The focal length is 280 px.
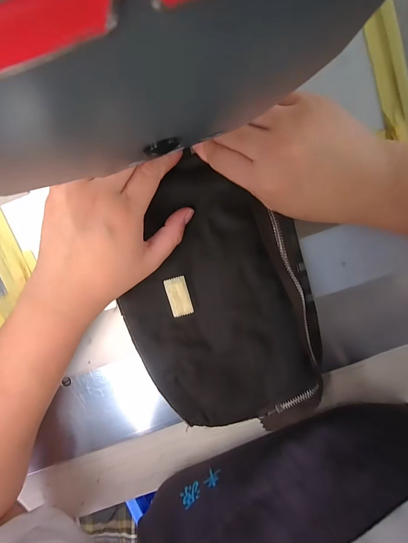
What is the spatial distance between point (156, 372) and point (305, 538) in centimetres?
15.5

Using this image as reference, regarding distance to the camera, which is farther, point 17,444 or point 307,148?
point 17,444

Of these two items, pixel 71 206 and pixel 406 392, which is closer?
pixel 71 206

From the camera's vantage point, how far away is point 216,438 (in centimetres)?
28.8

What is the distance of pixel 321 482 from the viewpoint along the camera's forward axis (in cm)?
21.2

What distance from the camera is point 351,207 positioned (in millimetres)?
186

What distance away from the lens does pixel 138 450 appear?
11.23 inches

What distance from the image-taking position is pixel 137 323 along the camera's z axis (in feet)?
0.81

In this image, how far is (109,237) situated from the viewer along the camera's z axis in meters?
0.18

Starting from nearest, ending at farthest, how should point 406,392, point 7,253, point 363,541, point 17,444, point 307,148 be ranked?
point 307,148, point 363,541, point 17,444, point 7,253, point 406,392

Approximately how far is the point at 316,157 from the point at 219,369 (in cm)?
18.4

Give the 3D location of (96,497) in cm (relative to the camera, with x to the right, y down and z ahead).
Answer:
(-11.1, 23.4, 29.1)

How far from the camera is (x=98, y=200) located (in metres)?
0.18

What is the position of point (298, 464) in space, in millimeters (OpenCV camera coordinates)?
(76, 155, 225)

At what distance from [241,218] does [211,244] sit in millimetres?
33

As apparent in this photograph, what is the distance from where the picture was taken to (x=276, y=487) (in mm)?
214

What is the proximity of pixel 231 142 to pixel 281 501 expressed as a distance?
257 mm

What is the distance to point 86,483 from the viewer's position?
285mm

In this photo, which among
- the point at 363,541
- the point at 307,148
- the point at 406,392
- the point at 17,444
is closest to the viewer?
the point at 307,148

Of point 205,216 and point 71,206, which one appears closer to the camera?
point 71,206

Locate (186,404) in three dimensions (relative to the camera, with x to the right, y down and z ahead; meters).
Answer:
(-0.016, 0.122, 0.257)

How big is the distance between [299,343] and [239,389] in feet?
0.22
